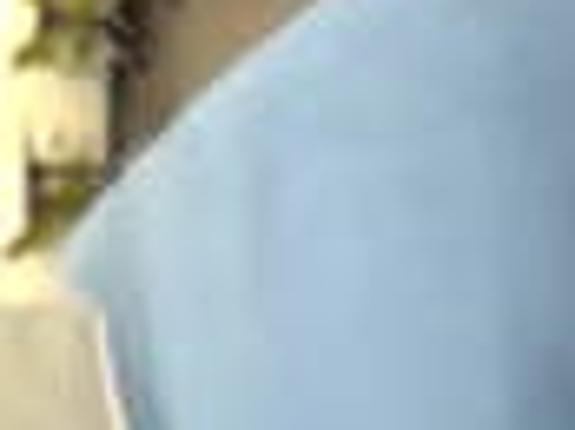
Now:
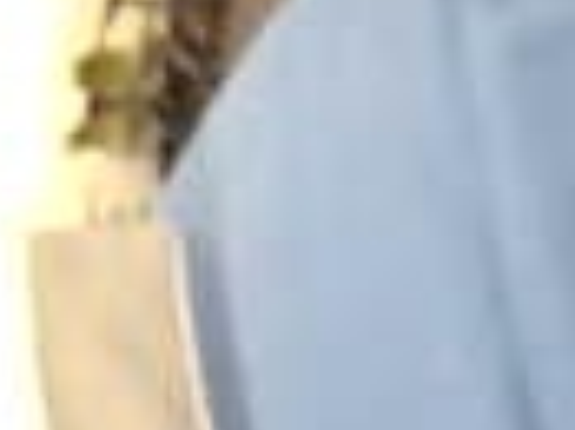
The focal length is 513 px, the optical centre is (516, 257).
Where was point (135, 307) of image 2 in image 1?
[53, 423]
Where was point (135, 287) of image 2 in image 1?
[50, 397]
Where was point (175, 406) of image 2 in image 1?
out of view
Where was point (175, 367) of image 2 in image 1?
out of view
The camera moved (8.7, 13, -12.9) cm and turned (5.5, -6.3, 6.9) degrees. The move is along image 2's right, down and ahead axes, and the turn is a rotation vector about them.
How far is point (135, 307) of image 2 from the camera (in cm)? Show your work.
Same point in image 1: (53, 423)
Lens distortion: too large to triangulate
Estimated depth ~ 41.1 cm
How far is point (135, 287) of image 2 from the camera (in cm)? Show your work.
Same point in image 1: (50, 397)
Lens distortion: too large to triangulate
Estimated depth ~ 41.4 cm
